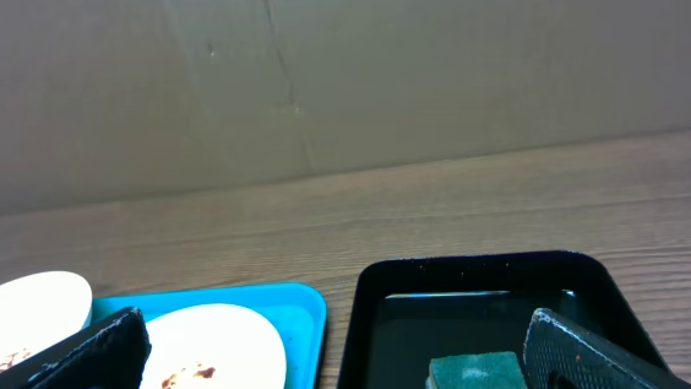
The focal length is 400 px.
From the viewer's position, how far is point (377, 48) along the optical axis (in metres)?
0.55

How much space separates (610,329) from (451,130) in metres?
0.36

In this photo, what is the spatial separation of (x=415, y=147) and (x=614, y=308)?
0.37 m

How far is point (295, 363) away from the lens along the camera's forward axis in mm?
324

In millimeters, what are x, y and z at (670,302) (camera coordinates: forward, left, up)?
(310, -248, -82)

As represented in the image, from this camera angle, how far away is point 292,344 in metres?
0.34

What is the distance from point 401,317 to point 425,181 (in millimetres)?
268

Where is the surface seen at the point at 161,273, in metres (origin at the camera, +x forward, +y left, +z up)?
(0.487, 0.229, -0.097)

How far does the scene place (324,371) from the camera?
1.034 feet

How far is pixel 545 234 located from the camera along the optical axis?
411mm

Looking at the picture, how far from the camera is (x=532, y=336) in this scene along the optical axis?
0.302ft

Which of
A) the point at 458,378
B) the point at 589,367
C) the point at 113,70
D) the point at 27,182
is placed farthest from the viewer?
the point at 27,182

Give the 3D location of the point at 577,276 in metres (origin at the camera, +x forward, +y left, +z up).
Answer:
(0.317, -0.182, -0.064)

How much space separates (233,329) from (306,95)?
0.36 metres

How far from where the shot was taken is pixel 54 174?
729 mm

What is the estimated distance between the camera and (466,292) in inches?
13.75

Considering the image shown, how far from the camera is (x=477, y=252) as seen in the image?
1.339ft

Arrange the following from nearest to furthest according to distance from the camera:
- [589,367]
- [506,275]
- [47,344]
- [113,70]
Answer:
[589,367] → [506,275] → [47,344] → [113,70]

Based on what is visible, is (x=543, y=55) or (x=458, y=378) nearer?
(x=458, y=378)

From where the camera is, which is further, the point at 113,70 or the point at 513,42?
the point at 113,70

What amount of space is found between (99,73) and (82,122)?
0.342 ft

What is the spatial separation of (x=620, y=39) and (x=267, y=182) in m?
0.54

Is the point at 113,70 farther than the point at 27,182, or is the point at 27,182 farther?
the point at 27,182
